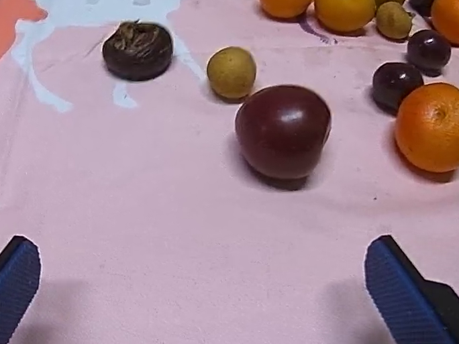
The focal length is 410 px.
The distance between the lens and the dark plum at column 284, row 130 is 0.16 m.
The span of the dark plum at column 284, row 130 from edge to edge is 0.04 m.
